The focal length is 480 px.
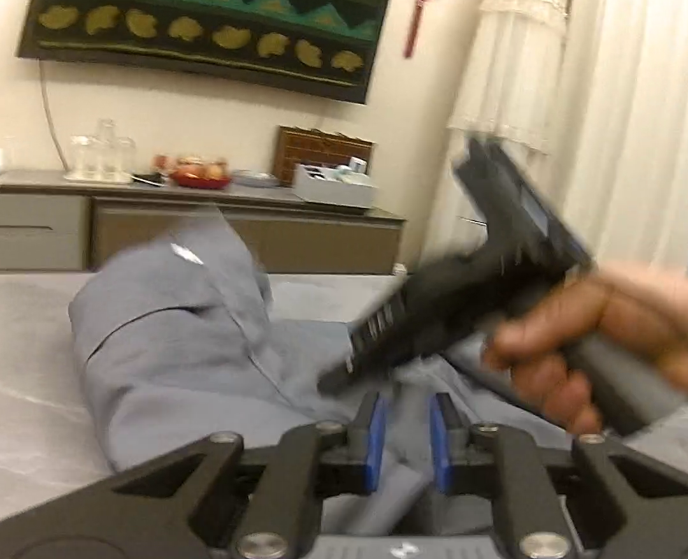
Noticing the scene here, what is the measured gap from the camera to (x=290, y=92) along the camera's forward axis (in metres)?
1.884

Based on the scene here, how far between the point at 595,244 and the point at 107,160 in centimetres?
191.3

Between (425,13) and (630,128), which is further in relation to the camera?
(425,13)

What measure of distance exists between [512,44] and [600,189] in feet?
2.387

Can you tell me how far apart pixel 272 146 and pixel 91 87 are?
797mm

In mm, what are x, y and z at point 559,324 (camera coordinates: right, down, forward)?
(96, 20, 198)

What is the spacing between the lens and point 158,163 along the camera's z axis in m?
1.693

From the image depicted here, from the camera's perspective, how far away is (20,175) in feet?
4.406

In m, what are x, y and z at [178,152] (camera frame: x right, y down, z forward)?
(-0.655, -0.496, 1.759)

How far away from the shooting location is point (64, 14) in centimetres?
129.6

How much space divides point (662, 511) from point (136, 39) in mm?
1850

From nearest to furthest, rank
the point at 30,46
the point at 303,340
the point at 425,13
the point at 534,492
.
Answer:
1. the point at 534,492
2. the point at 303,340
3. the point at 30,46
4. the point at 425,13

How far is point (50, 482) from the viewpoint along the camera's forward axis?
0.225m

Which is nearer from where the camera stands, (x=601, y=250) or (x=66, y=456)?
(x=66, y=456)

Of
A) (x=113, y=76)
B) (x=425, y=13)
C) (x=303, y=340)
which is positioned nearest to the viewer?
(x=303, y=340)

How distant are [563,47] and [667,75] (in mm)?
547

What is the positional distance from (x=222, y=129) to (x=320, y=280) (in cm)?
131.0

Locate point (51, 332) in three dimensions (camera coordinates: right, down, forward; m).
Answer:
(-0.285, 0.047, 0.399)

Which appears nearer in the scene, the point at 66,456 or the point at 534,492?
the point at 534,492

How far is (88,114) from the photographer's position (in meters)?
1.539

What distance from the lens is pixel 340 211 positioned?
1.771 meters

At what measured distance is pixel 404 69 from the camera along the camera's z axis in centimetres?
206.4

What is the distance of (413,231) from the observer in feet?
7.760
